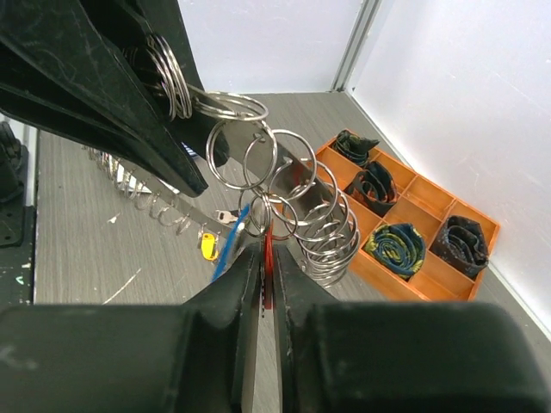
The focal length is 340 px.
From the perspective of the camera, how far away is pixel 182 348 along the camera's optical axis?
3.8 centimetres

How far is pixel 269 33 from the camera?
2.537ft

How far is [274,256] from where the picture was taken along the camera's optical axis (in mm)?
120

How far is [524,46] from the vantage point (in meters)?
0.54

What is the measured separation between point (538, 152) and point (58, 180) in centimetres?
77.6

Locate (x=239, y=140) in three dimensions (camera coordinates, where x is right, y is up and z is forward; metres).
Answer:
(-0.010, 0.023, 0.113)

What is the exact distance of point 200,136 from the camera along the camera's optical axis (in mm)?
122

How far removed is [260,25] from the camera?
2.464 ft

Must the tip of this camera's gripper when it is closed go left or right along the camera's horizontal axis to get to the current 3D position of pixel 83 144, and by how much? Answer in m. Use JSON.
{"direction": "left", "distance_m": 0.068}

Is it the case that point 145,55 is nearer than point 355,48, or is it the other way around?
point 145,55

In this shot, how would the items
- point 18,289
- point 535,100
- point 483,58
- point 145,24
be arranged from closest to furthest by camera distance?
point 145,24 → point 18,289 → point 535,100 → point 483,58

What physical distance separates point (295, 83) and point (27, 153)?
2.099ft

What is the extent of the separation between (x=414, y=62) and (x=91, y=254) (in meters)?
0.73

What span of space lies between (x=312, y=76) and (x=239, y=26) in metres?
0.26

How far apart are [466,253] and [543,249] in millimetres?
129

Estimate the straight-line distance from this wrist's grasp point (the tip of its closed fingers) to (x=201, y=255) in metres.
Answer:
0.37

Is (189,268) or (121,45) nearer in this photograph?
(121,45)

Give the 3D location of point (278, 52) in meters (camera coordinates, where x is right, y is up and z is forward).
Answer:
(0.019, 0.385, 0.819)

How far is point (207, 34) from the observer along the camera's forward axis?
0.72 m

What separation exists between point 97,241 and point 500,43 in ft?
2.38

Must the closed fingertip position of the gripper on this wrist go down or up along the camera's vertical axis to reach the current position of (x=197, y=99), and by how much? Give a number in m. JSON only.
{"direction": "up", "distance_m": 0.055}

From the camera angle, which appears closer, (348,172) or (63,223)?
(63,223)

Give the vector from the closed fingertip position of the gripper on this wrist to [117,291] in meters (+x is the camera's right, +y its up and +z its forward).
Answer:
(-0.199, -0.089, 0.293)

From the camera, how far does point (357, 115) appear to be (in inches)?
33.65

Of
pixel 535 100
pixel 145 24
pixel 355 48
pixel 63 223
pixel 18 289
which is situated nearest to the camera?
pixel 145 24

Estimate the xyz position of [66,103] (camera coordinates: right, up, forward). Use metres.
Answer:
(-0.063, 0.033, 0.104)

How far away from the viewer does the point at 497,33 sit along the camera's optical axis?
0.57 meters
